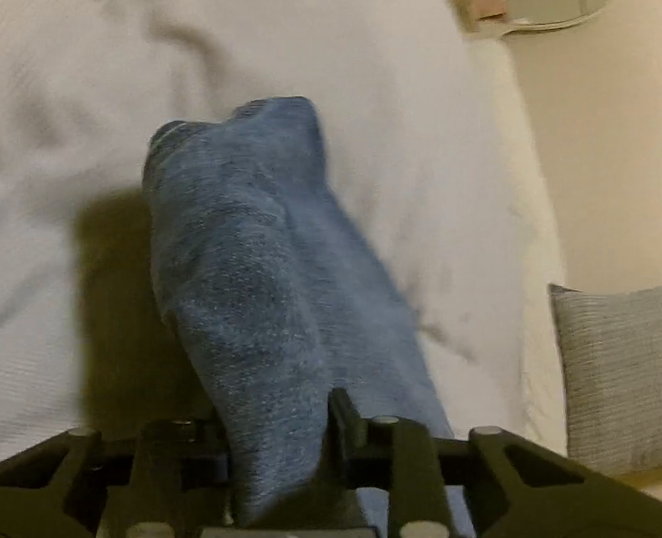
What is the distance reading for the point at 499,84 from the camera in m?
1.23

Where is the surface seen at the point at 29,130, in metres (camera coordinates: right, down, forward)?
(-0.107, -0.052, 0.141)

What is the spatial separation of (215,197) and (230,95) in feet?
0.48

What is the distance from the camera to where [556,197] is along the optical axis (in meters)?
1.19

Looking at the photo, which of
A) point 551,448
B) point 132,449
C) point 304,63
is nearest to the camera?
point 132,449

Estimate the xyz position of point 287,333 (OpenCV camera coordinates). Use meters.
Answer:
(-0.011, 0.016, 0.120)

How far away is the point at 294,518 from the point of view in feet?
0.33

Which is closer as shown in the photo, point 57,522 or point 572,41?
point 57,522

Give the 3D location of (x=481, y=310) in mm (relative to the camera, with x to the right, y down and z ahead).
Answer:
(202, 53, 612)

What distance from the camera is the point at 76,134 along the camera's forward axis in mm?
164

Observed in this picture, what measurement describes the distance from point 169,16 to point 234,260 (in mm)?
183

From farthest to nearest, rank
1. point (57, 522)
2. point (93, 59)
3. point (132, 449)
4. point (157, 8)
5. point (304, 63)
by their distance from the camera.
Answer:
point (304, 63) > point (157, 8) > point (93, 59) > point (132, 449) > point (57, 522)

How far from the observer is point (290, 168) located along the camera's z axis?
16.9 centimetres

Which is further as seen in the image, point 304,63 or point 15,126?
point 304,63

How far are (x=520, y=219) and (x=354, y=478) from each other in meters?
0.99

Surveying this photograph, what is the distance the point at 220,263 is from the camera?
0.12 metres

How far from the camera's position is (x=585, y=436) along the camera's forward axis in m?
0.77

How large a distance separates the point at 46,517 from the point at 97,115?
170 mm

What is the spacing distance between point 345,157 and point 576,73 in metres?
1.45

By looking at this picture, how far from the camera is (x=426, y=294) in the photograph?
47.4cm

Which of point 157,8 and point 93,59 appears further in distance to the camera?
point 157,8

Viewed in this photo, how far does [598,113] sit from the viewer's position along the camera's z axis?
1268 millimetres

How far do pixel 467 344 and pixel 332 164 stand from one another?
1.085ft
